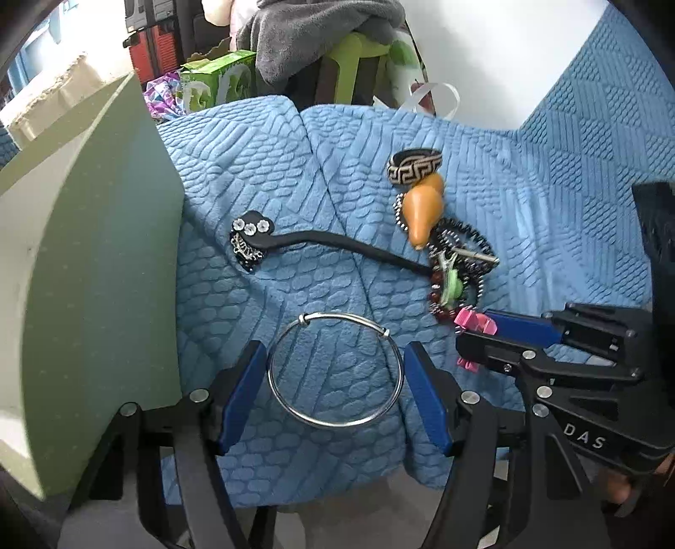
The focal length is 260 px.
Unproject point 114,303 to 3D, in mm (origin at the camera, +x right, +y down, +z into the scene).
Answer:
(-83, 9, 72)

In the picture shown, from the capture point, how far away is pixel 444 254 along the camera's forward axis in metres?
0.162

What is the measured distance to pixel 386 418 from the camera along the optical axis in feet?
0.424

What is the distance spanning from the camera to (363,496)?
11.3 centimetres

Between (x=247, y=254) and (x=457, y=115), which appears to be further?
(x=457, y=115)

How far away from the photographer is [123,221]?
0.266 ft

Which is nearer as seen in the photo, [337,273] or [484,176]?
[337,273]

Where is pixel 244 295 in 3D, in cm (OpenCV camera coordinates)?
(-5.2, 1.0, 14.7)

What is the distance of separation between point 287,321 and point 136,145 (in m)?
0.127

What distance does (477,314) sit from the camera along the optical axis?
14.3 cm

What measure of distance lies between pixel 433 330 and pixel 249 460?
5.27 inches

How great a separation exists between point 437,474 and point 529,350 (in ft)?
0.306

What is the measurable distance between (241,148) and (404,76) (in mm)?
581

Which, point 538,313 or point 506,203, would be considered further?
point 506,203

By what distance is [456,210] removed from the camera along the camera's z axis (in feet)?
0.670

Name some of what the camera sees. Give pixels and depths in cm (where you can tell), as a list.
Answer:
- black hair stick (320, 237): 15.6 cm
- silver bangle (335, 371)
- pale green box (84, 253)
- green carton (219, 84): 42.8 cm

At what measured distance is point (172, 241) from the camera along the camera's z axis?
0.460 ft

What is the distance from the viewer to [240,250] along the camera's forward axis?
155mm
